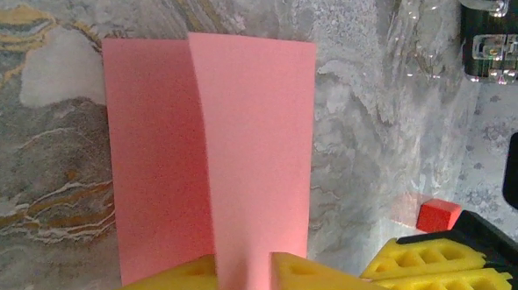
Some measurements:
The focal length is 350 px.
**Question:** Should the gripper go up or down in the onboard camera view so it's aimed squarely at the paper @ column 276, row 124?
**Answer:** Up.

**Question:** how far left or right do the fingers have to go to be in line with the paper @ column 276, row 124
**Answer:** Right: 1.2 cm.

**Question:** Q: how far are the fingertips from the red block?
**Answer:** 34.6 cm.

